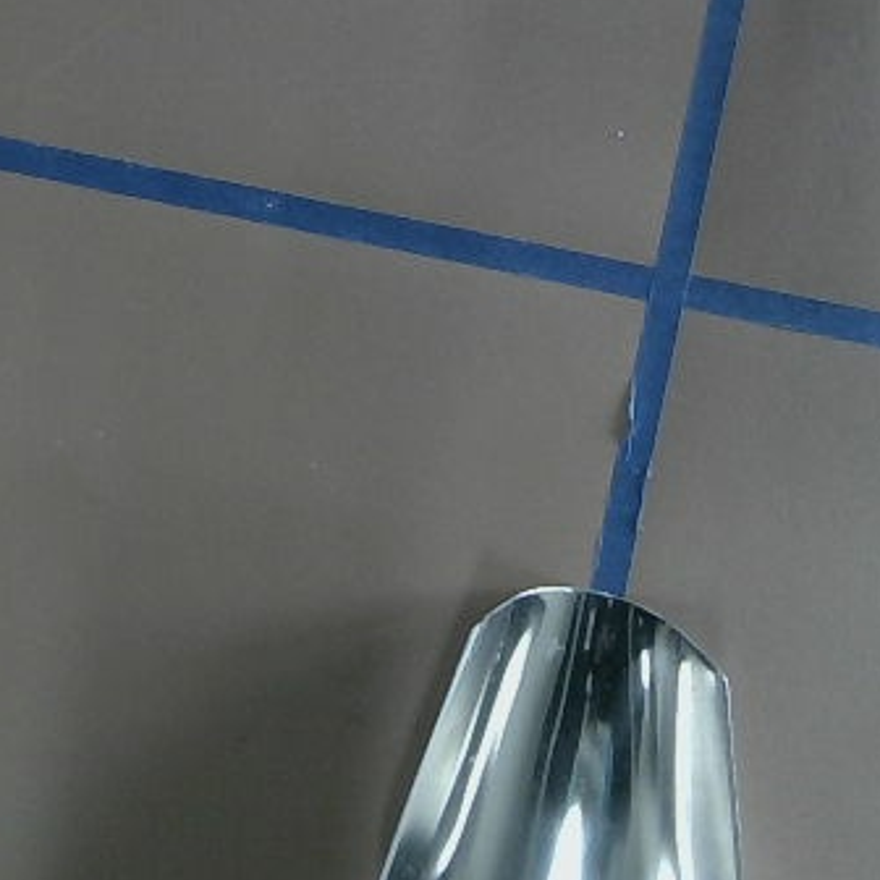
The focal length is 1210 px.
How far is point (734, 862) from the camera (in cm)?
32.0
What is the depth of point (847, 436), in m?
0.34
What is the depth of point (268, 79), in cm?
35.6
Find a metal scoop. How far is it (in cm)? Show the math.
Pixel: (567, 842)
Opposite edges: (412, 787), (732, 787)
Apparent size = 732 - 412 = 320 px
True size: about 8.5 cm
Depth = focal length * true size / apparent size = 1210 * 8.5 / 320 = 32.1 cm
